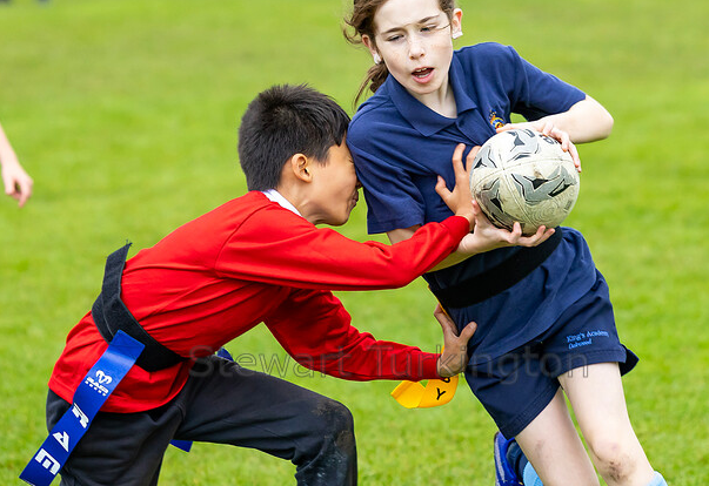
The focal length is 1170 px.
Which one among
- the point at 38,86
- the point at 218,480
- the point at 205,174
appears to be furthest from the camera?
the point at 38,86

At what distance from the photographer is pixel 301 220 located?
3.32 metres

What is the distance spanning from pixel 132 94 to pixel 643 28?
5808 mm

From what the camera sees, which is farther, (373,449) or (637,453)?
(373,449)

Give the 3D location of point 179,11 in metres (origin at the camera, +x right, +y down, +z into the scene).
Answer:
(-2.28, -3.03, 15.31)

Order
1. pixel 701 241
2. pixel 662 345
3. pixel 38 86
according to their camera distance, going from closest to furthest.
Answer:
pixel 662 345 < pixel 701 241 < pixel 38 86

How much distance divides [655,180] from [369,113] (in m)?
5.79

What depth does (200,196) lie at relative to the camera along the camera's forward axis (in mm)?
9006

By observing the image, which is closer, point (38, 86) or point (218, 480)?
point (218, 480)

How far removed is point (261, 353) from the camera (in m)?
6.22

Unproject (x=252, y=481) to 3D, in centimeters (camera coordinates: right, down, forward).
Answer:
(-42, 98, 478)

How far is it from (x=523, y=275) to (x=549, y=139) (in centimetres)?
47

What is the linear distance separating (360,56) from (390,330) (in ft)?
21.9

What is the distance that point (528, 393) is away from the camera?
3.61 metres

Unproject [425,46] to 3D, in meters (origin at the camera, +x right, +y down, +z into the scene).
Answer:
(0.21, -0.58, 3.45)

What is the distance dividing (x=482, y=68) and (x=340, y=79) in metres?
8.14

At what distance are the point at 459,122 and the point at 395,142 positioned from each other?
209 mm

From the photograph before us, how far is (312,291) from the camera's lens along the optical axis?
3.64 m

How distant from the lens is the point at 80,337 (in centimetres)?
348

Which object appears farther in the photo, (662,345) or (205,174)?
(205,174)

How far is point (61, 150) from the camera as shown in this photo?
1034 cm

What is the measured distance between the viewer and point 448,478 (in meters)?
4.74

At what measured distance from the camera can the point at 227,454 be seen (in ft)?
16.8
